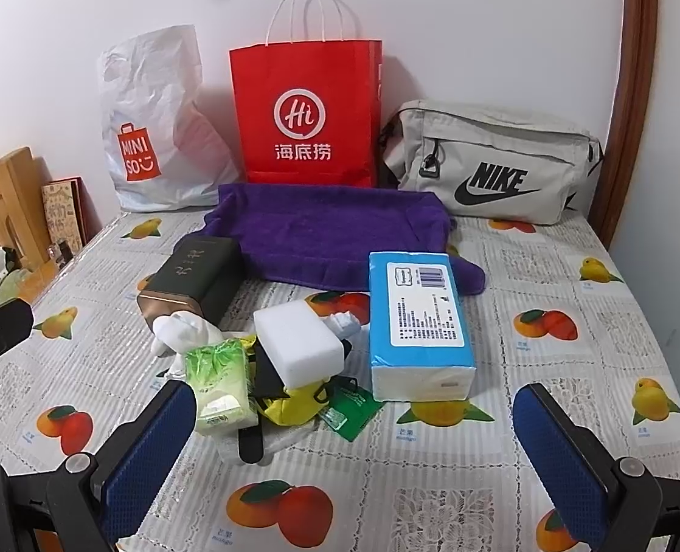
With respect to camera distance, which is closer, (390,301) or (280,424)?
(280,424)

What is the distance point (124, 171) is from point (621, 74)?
960 mm

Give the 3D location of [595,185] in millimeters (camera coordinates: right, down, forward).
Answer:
(550, -198, 656)

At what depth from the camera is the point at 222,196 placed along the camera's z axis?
23.62 inches

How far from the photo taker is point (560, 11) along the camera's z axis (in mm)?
468

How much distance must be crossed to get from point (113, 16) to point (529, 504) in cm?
104.5

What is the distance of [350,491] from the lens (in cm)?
25.8

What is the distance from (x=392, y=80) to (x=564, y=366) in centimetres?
54.9

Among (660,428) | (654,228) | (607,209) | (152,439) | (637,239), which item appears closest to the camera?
(152,439)

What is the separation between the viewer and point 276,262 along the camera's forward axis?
1.480 feet

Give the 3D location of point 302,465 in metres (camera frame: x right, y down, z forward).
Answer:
(-0.032, 0.155, 0.278)

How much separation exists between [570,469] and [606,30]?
79.2cm

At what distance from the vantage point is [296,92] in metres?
0.532

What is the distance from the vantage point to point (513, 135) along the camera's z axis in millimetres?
523

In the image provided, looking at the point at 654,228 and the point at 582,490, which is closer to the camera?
the point at 582,490

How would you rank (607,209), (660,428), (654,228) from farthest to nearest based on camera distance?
(607,209) > (654,228) > (660,428)

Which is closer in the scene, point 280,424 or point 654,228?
point 280,424

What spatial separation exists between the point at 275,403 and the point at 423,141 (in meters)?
0.465

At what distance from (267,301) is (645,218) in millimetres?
689

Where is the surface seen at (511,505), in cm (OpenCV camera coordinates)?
(13.2, 18.1, 23.1)

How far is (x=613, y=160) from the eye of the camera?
58.7 cm

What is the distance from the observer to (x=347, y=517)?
23.9cm

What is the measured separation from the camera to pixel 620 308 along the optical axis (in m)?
0.402
